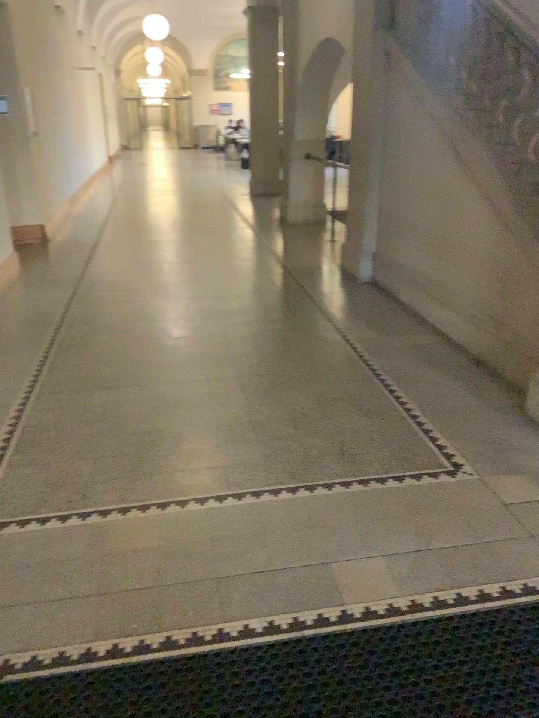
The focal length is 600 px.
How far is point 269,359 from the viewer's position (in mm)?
3953

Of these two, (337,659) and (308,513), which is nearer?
(337,659)

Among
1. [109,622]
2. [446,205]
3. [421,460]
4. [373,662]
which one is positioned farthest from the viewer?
[446,205]

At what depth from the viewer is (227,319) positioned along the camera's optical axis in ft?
15.4

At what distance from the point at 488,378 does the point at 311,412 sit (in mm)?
1179

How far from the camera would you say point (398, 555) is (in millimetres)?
2193

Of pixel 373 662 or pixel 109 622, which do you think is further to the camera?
pixel 109 622

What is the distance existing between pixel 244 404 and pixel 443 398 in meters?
1.13

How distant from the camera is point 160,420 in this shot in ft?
10.4

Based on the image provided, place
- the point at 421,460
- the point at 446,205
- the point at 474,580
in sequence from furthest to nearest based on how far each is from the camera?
the point at 446,205
the point at 421,460
the point at 474,580

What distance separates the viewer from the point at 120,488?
261 cm

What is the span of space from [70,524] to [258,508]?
2.47ft

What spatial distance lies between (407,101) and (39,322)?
11.1 ft

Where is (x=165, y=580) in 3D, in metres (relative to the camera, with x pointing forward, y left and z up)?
(2.08, 0.36, -0.80)

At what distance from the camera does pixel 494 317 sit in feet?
12.0

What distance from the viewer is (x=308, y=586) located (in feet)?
6.76

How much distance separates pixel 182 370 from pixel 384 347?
4.56 ft

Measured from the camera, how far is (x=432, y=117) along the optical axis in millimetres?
4281

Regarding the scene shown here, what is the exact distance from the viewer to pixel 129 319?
4.70 m

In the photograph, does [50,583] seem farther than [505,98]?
No

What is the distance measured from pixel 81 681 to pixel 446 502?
1526 mm

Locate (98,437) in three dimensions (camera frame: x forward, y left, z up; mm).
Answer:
(3014, 857, -436)

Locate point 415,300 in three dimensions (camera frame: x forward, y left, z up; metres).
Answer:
(4.76, -1.17, 0.41)
